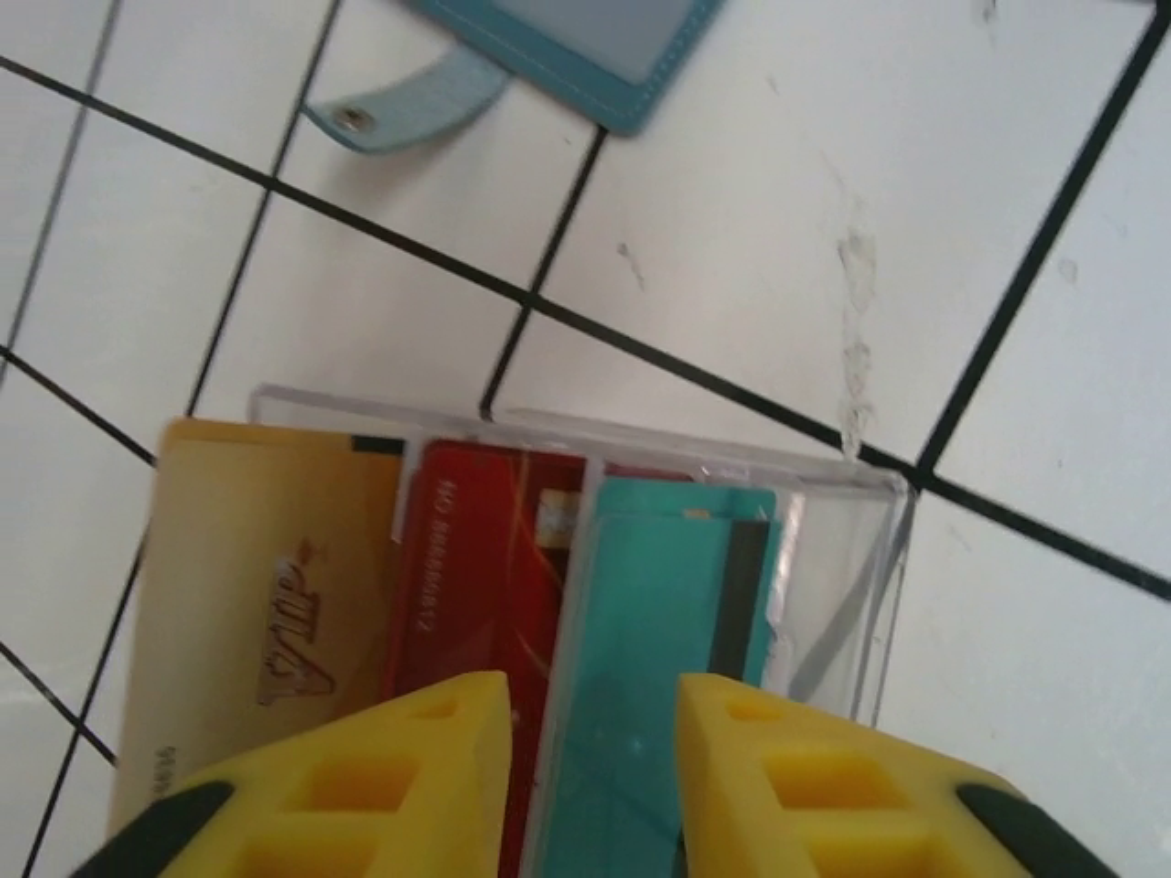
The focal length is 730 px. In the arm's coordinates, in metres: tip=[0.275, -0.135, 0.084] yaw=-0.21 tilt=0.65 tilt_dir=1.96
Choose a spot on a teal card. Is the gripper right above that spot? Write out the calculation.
Teal card: at (668, 661)
Going straight down, the gripper lands at: (659, 659)
Error right in the image ≈ 0.000 m
Error up in the image ≈ -0.001 m
Image right, in the arm's axes = (cos(yaw), sin(yaw)) = (cos(-0.21), sin(-0.21)) = (0.978, -0.208)
Image up, in the arm's axes = (-sin(yaw), cos(yaw)) = (0.208, 0.978)
Move = error right × image right + error up × image up = 0.000 × (0.978, -0.208) + (-0.001) × (0.208, 0.978) = (0.000, -0.001) m
Goal = tip + move = (0.275, -0.135) + (0.000, -0.001) = (0.275, -0.136) m
Length of the move = √(0.000² + (-0.001)²) = 0.001 m
Lined up (within 0.02 m)? 0.001 < 0.02, so yes
